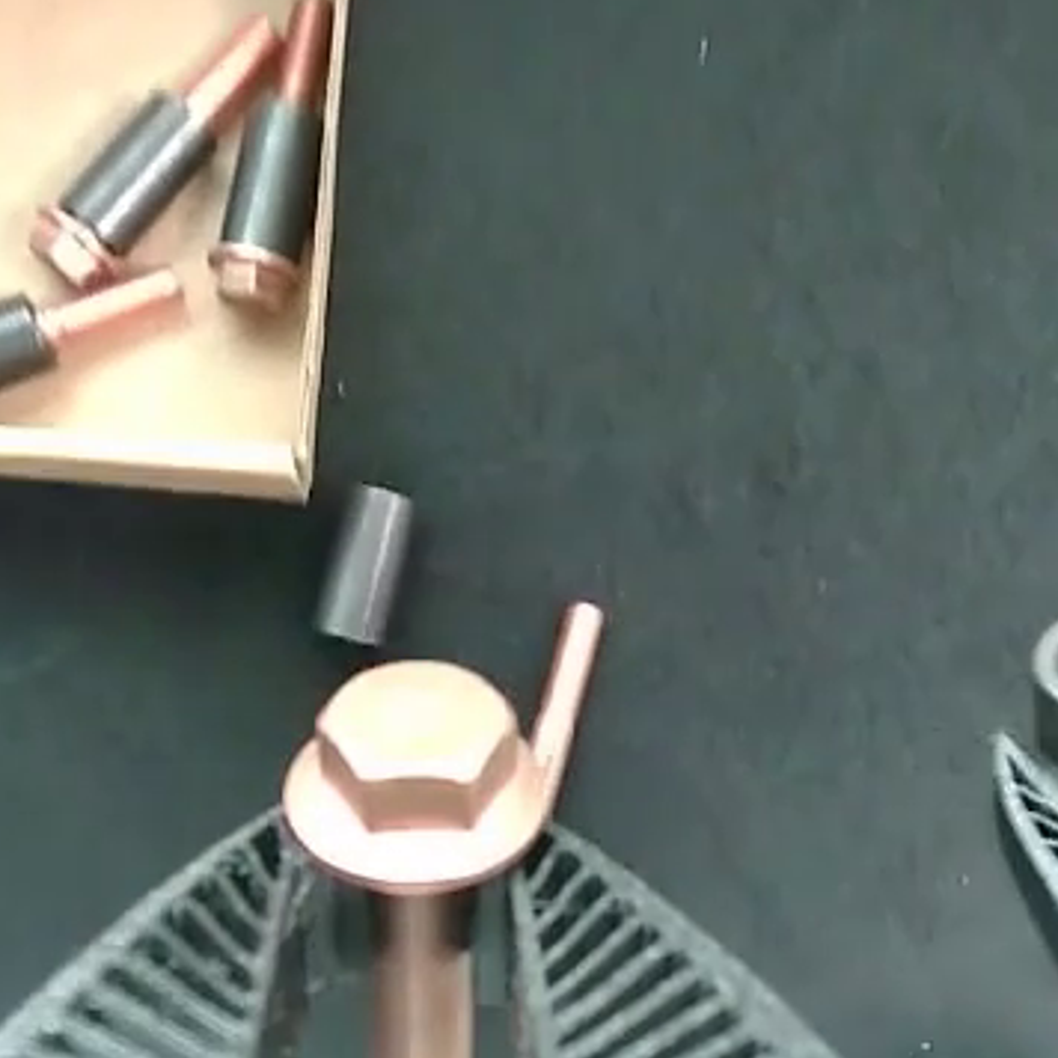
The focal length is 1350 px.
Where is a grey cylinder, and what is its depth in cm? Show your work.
Pixel: (370, 548)
Opposite edges: (348, 641), (385, 491)
Apparent span = √((385 - 348)² + (641 - 491)²) = 154 px
Actual span ≈ 3.5 cm
Distance from the camera = focal length × actual span / apparent span = 1350 × 3.5 / 154 = 30.7 cm
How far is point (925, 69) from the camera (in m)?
0.33
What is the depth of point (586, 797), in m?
0.31
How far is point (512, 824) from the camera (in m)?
0.11
